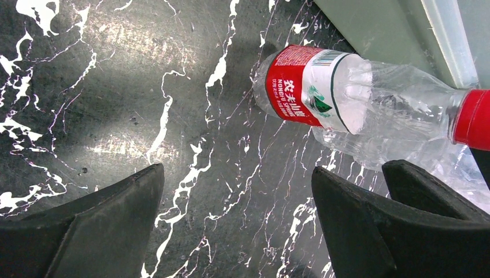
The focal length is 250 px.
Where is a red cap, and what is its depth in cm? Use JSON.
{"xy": [472, 132], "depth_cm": 13.5}
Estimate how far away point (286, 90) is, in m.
0.20
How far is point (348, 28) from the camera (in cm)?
25.2
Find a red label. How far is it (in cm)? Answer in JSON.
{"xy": [285, 73], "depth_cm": 20.3}
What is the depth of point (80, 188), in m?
0.18
